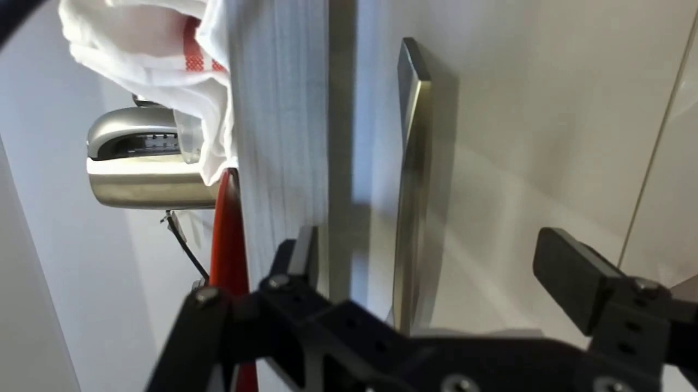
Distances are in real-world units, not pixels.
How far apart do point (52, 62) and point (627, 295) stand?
823 mm

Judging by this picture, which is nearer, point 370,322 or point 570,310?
point 370,322

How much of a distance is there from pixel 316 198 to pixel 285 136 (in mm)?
30

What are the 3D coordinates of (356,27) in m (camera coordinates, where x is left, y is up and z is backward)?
(-0.003, 0.066, -0.157)

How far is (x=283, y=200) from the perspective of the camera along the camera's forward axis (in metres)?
0.17

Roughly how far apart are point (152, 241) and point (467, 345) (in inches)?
32.68

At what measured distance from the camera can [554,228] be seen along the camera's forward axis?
0.501 ft

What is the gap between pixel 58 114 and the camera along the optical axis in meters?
0.69

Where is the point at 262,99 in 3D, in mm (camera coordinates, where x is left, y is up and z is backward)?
(33, 37, -153)

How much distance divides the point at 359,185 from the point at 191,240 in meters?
0.71

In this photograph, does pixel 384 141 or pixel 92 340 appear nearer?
pixel 384 141

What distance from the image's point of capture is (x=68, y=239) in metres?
0.79

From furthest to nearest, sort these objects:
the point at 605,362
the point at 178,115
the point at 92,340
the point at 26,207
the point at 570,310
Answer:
the point at 92,340
the point at 26,207
the point at 178,115
the point at 570,310
the point at 605,362

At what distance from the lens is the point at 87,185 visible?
74.6cm

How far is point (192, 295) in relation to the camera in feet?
0.34

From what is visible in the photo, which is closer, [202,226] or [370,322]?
[370,322]

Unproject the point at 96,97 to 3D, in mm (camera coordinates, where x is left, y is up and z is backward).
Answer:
(434, 170, -689)

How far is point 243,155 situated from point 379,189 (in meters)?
0.07

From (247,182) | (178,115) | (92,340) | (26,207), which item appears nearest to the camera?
(247,182)

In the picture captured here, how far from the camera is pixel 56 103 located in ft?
2.24

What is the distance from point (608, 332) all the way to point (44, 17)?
2.706 ft

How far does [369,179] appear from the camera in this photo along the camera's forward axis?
0.611 ft

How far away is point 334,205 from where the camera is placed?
0.606 feet
